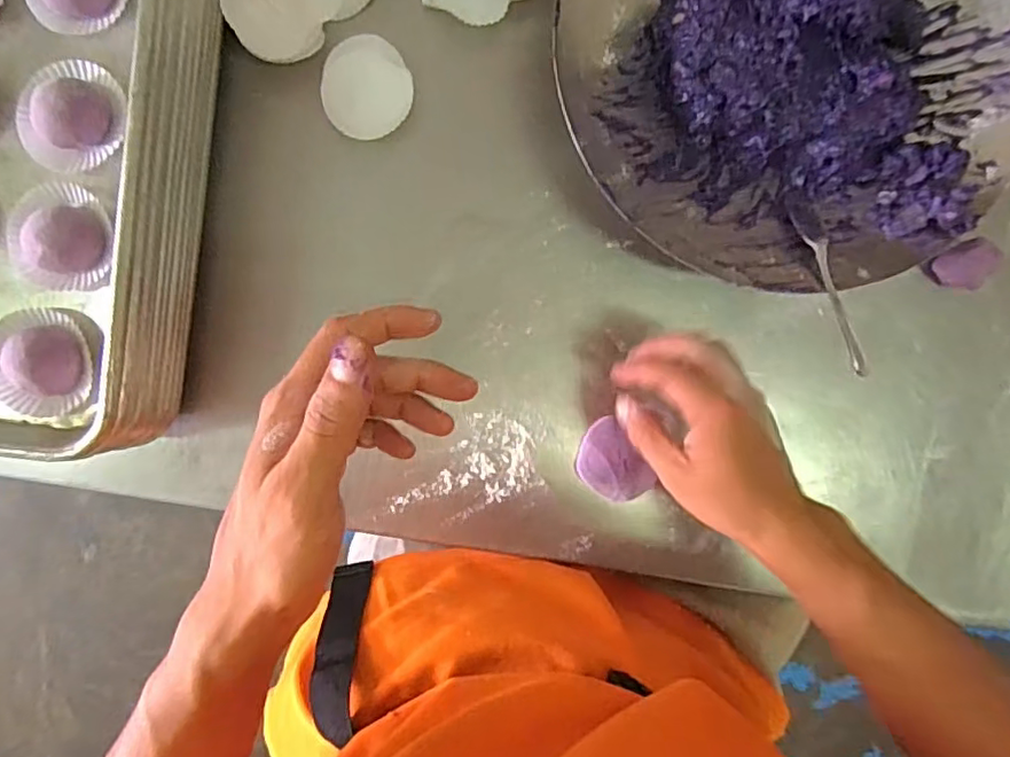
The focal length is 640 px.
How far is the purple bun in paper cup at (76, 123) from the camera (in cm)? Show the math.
Opposite edges: (68, 59), (68, 174)
Real span ≈ 6.3 cm
Span in the image = 174 - 59 = 115 px
Depth = focal length * real span / span in the image = 640 * 6.3 / 115 = 35.1 cm
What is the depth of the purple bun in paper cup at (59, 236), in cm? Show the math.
Opposite edges: (61, 182), (61, 290)
Real span ≈ 6.0 cm
Span in the image = 290 - 182 = 108 px
Depth = focal length * real span / span in the image = 640 * 6.0 / 108 = 35.6 cm
